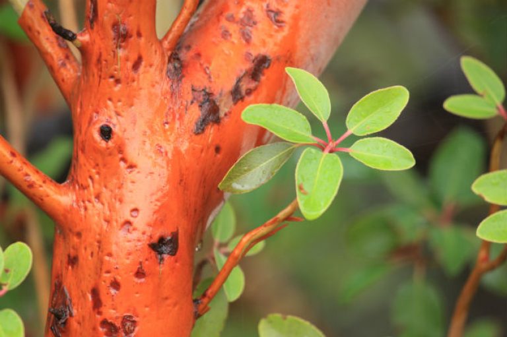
Input: How long would a straight line from the rosette of leaves near <318, 150> to the small twig near <243, 251> be?
A. 4.3 cm
B. 8.7 cm
C. 2.1 cm
Output: B.
Input: Which is larger in absolute terms, the small twig near <243, 251> or the rosette of leaves near <318, 150>?
A. the rosette of leaves
B. the small twig
Output: A.
Input: Estimate the small twig near <243, 251>'s real width, not how big it looks in the image. Report lengths in centimeters.
Output: 0.7 cm
Input: What depth does the camera see the rosette of leaves near <318, 150> at?
A. 60.3 cm
B. 126.5 cm
C. 265.5 cm
Output: A.
Input: How far does the camera sit from the small twig near <243, 251>?
A. 302.9 cm
B. 63.4 cm
C. 138.5 cm
D. 29.0 cm
Output: B.
